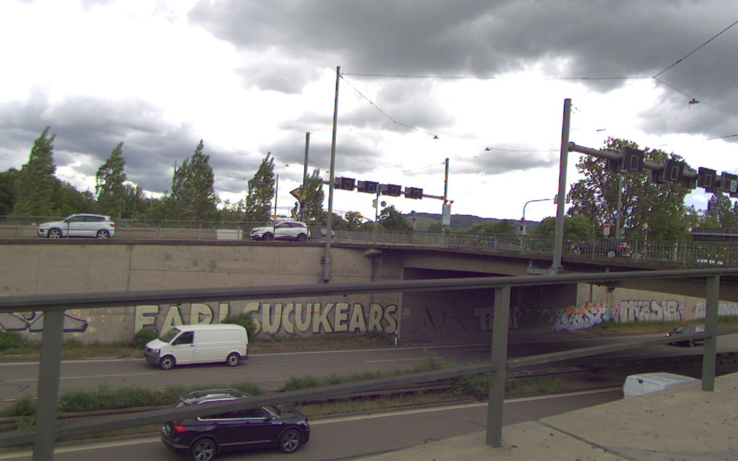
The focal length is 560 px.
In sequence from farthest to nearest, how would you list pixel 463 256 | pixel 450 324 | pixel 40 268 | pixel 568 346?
pixel 450 324
pixel 568 346
pixel 463 256
pixel 40 268

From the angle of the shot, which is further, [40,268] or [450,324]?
[450,324]

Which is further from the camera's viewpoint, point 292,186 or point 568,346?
point 292,186

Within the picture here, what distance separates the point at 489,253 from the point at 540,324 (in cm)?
2013

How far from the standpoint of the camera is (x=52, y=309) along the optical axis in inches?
1150

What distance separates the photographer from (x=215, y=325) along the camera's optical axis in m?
28.3

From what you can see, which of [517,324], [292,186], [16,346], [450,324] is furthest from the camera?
[292,186]

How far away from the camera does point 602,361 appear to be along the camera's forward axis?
31964 mm

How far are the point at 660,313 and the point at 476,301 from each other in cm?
2948

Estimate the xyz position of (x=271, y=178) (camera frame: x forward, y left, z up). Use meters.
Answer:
(48.43, 8.48, 4.36)

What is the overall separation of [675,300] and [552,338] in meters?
31.5

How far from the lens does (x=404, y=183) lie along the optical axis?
65724 mm

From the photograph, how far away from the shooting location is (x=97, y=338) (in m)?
30.4

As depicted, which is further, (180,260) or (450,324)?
(450,324)

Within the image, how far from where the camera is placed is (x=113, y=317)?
102 feet

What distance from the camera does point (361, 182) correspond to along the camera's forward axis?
6154 cm

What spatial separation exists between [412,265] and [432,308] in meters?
3.92

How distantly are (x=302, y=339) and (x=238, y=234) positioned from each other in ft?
34.8

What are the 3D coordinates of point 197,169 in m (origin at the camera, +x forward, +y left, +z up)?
(50.52, 15.74, 5.40)

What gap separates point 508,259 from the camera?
34.2 metres

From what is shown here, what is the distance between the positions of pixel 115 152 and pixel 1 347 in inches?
732

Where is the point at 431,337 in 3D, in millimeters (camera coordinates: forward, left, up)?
(41406, -4523, -7513)

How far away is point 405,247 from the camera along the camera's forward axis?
41.8 metres
